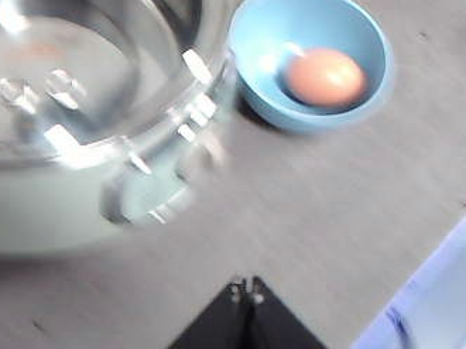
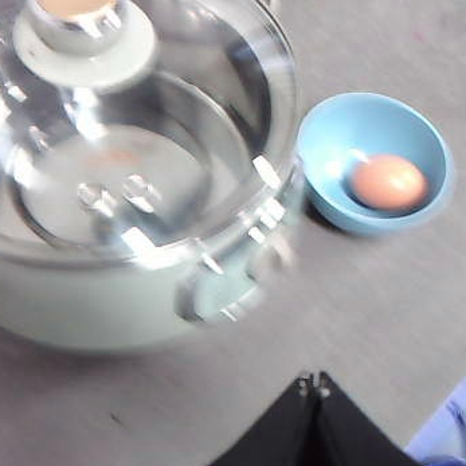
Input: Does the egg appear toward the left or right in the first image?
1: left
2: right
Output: 2
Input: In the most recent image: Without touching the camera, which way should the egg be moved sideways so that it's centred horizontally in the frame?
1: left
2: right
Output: 1
